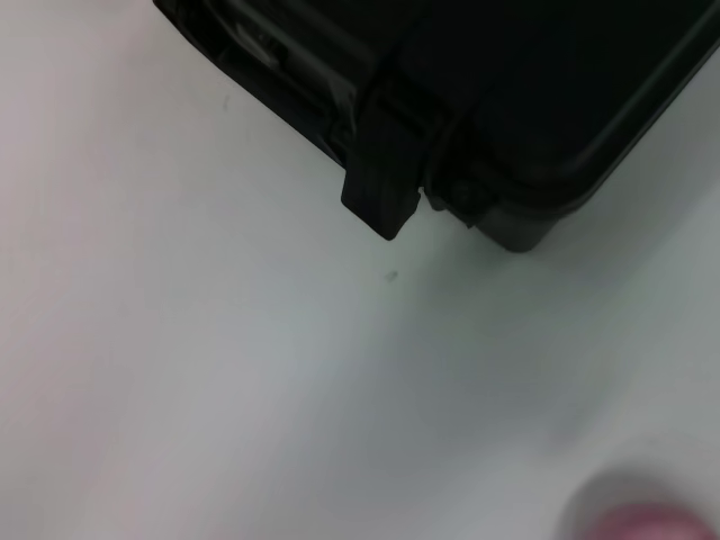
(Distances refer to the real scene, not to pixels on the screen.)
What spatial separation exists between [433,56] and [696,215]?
15.9cm

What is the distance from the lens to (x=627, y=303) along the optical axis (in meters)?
0.292

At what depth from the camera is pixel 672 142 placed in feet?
0.973

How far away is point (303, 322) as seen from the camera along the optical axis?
307 mm

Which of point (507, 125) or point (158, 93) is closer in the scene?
point (507, 125)

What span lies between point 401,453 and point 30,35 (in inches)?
10.68

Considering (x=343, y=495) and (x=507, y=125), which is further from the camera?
(x=343, y=495)

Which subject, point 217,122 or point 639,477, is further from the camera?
point 217,122

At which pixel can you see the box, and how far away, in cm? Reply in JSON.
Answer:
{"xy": [506, 113], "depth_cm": 19.6}

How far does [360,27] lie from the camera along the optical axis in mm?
202

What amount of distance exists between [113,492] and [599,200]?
0.805 ft

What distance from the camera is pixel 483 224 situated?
28.2cm

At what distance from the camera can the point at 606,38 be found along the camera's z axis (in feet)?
0.641

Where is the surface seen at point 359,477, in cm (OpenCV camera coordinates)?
(0.7, 9.1, 29.7)

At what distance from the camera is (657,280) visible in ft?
0.956

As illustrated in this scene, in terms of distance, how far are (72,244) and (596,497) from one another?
25.7 centimetres

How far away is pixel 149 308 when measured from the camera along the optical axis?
0.320 meters

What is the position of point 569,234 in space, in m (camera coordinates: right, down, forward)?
(0.096, -0.012, 0.297)
